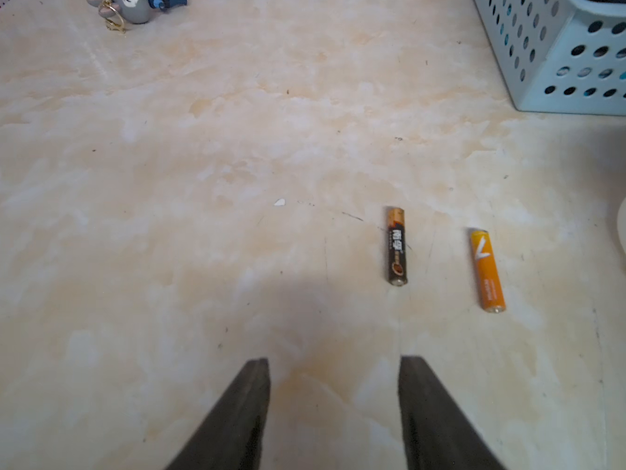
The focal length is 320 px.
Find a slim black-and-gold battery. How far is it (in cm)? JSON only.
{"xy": [398, 277], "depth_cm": 17.2}
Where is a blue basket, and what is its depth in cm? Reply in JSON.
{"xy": [572, 47], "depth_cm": 20.5}
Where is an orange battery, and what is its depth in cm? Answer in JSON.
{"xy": [485, 264], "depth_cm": 17.7}
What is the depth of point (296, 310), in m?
0.171
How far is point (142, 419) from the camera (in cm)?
14.4
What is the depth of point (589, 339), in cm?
16.5
